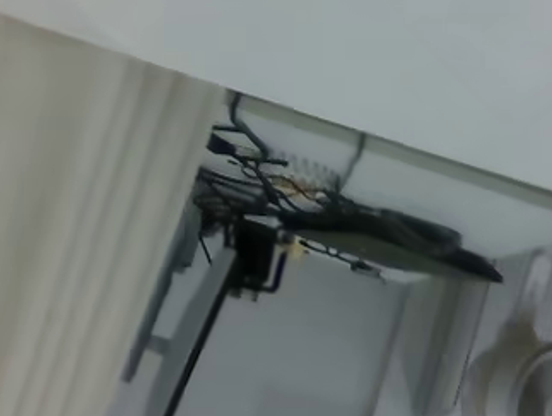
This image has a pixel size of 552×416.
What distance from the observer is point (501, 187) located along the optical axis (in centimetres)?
111.4

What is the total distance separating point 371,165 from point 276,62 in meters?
0.598

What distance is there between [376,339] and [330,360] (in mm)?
130

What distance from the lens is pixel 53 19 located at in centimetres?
65.3

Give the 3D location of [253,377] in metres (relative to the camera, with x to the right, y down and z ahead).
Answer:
(-0.057, 0.437, 2.670)

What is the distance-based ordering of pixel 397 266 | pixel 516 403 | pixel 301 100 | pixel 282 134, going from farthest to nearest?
pixel 516 403, pixel 397 266, pixel 282 134, pixel 301 100

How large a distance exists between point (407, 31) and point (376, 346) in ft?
7.411

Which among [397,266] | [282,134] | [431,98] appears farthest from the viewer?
[397,266]

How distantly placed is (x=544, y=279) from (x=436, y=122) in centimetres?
168.6

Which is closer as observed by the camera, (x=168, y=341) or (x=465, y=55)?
(x=465, y=55)

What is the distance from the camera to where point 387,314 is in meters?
2.677

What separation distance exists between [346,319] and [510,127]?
2.132 m

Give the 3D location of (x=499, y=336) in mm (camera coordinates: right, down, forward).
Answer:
(488, 280, 2262)

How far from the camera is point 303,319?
267.3 cm

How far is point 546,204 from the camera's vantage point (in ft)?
3.653

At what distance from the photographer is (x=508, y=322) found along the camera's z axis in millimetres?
2256

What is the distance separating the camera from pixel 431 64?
50.2 centimetres

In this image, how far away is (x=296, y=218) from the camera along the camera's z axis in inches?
70.57

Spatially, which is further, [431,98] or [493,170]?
[493,170]

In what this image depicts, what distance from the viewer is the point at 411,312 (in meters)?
2.680

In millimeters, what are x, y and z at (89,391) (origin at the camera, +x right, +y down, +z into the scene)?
(-136, 134, 759)

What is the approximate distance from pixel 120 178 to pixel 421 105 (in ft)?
0.833
